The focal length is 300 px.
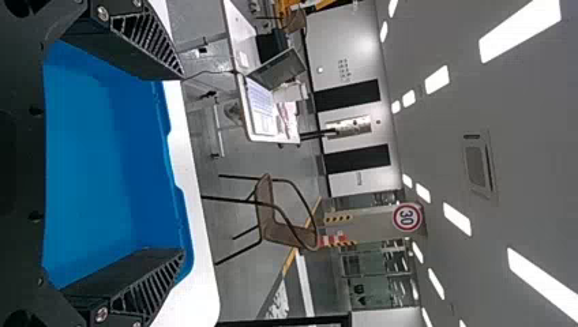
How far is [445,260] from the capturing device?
6.46m

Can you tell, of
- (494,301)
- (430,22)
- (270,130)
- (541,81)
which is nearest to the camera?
(270,130)

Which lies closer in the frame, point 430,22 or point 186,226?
point 186,226

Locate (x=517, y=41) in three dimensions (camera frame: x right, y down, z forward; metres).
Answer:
(2.005, -1.083, 2.632)

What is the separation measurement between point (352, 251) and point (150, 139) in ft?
35.93

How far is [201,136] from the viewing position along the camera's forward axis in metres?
2.25

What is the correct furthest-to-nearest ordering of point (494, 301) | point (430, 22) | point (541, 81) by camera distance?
point (430, 22)
point (494, 301)
point (541, 81)

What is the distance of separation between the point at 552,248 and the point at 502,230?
3.043 ft

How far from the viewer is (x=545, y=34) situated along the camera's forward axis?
2419 millimetres

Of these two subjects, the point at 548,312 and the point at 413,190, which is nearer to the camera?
the point at 548,312

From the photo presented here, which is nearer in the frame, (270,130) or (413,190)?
(270,130)

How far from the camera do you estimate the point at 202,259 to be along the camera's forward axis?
60.0cm

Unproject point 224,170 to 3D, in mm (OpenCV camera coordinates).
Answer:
(-605, 78, 2585)

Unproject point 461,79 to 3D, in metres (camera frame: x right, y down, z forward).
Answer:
(2.384, -1.173, 4.179)

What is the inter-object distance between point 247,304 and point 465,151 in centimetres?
357.2

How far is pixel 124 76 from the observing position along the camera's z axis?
1.387ft

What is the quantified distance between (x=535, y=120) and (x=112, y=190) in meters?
3.42

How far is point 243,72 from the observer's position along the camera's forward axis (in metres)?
1.22

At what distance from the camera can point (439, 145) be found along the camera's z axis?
558.4 centimetres

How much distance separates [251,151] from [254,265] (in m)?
1.24

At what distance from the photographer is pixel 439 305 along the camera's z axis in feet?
24.69

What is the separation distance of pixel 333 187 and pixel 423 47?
5616 millimetres

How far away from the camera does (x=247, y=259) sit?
2751 mm
